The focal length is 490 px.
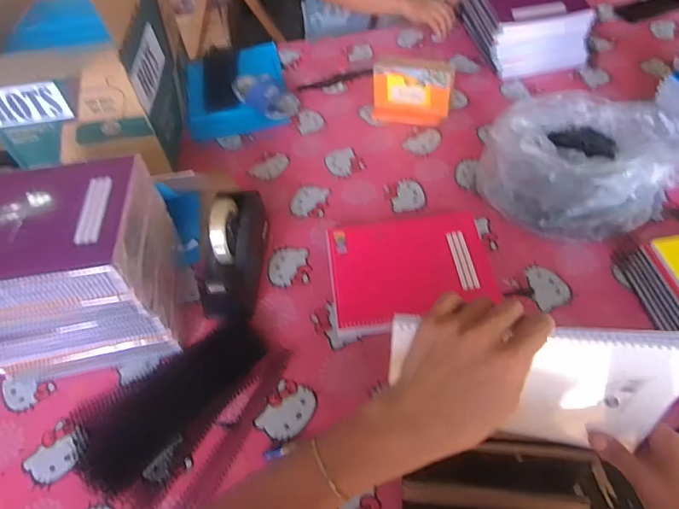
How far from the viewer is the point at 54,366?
2.547 feet

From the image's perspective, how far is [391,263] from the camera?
2.676ft

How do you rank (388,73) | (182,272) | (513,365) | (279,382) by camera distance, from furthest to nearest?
(388,73)
(182,272)
(279,382)
(513,365)

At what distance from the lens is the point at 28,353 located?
2.263ft

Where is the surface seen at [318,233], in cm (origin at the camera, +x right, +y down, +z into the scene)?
(-3.8, -3.8, 89.3)

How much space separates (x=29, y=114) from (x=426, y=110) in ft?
2.52

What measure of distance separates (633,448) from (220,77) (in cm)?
112.3

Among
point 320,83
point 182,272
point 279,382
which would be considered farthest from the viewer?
point 320,83

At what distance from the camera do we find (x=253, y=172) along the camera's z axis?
39.87 inches

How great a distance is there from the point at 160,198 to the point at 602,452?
2.247 ft

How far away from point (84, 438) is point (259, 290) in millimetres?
329

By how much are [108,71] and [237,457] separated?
654mm

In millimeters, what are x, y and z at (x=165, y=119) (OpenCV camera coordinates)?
(-354, -275, 1001)

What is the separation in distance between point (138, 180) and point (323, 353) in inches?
14.38

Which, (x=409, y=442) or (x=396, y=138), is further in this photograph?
(x=396, y=138)

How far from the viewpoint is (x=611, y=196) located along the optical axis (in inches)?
30.22

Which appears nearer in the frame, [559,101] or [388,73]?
[559,101]

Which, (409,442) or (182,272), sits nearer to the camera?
(409,442)

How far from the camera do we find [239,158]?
105.5cm

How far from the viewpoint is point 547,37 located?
42.37 inches

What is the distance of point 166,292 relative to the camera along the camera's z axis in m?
0.75

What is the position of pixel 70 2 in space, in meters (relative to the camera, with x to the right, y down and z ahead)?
(-0.640, -0.599, 1.169)

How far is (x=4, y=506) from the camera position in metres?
0.65
